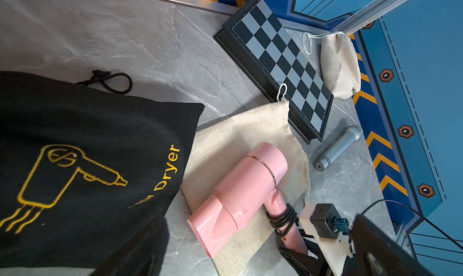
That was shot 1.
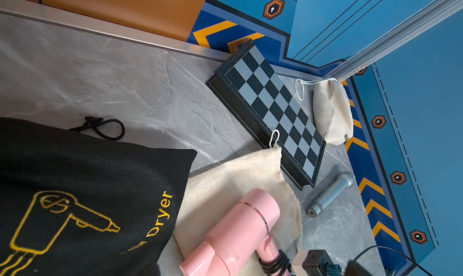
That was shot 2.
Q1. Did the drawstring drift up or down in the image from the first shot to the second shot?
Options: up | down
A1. down

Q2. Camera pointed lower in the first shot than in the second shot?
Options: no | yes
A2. yes

